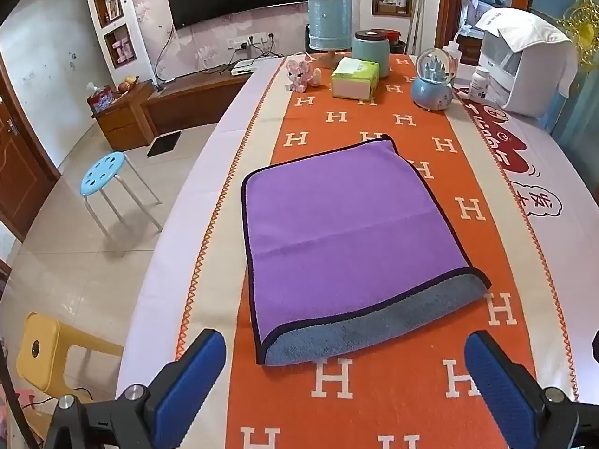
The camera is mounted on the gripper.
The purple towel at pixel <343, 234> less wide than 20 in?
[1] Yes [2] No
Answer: 1
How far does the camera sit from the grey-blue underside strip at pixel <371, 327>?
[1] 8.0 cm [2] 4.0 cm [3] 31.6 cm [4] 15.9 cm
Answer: 3
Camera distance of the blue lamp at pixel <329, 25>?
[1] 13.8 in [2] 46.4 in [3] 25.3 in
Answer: 3
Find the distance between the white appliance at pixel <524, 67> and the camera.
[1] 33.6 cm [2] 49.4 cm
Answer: 2
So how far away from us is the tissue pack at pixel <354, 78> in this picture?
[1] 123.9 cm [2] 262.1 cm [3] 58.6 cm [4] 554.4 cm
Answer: 3
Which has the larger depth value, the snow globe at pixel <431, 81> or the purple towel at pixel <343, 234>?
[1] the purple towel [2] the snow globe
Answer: 2
